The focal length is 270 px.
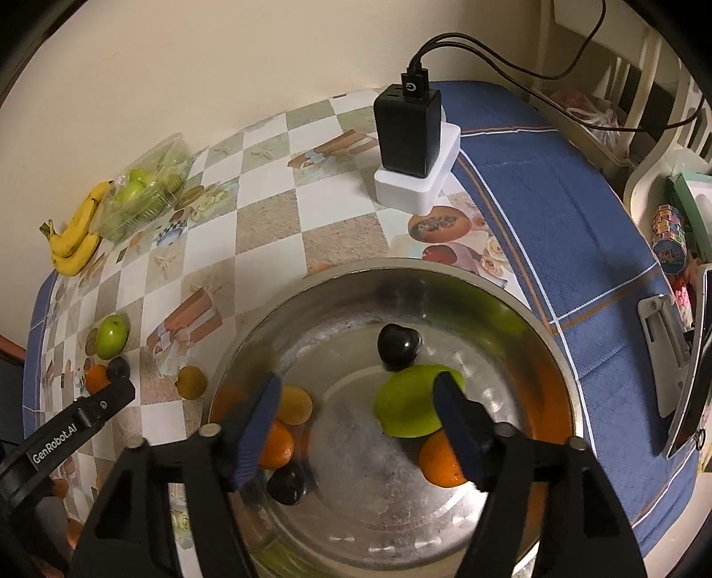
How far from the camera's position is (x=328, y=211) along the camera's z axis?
0.757 ft

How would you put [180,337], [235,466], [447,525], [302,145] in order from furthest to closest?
1. [302,145]
2. [180,337]
3. [447,525]
4. [235,466]

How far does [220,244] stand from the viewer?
240mm

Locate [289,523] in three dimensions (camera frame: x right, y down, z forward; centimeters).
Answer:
(-4.5, 14.8, 13.8)

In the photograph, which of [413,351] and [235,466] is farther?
[413,351]

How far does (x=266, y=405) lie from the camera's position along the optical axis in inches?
3.63

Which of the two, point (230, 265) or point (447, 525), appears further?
point (230, 265)

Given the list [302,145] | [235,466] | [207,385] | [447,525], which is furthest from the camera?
[302,145]

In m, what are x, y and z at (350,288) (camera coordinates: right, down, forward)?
(-0.003, -0.011, 0.172)

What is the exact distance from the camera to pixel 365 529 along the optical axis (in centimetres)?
13.3

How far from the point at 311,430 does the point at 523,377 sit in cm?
14.0

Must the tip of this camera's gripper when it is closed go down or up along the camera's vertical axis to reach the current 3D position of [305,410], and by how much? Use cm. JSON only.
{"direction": "down", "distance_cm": 2.8}

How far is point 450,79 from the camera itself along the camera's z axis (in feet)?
1.015

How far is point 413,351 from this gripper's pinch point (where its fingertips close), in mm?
45

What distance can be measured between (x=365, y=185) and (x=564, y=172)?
227mm

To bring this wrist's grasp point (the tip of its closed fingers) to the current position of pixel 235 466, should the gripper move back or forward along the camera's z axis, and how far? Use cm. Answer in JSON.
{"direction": "back", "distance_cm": 6.8}

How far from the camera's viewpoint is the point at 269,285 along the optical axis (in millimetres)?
211

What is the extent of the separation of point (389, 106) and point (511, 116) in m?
0.256

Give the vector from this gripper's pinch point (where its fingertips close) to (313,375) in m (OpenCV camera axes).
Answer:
(-0.029, 0.010, 0.048)

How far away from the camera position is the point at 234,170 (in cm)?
28.6

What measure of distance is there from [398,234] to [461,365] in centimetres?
11.1

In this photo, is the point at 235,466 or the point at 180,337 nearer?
the point at 235,466

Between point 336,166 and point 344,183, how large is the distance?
3.1cm

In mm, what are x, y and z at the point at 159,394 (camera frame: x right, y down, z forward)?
(-178, 81, 193)

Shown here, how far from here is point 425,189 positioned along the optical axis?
189mm

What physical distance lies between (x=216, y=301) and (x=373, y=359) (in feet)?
0.472

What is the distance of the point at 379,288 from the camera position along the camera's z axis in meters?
0.172
